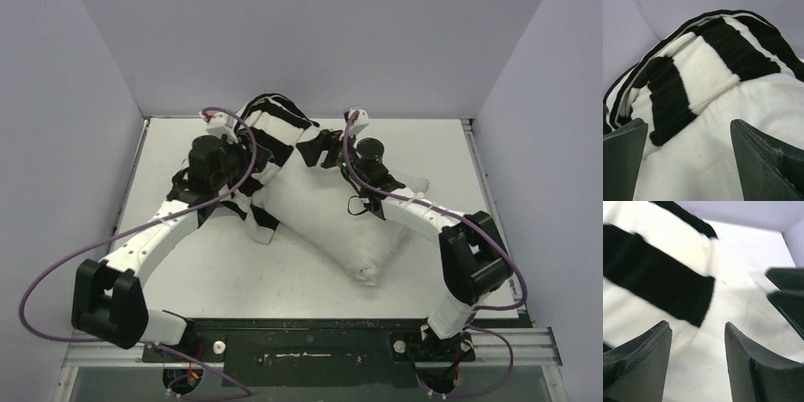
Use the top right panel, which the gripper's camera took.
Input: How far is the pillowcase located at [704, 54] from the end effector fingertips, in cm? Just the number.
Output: 15.7
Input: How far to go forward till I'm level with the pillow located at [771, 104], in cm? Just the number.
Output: 4.4
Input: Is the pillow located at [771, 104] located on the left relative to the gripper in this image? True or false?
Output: false
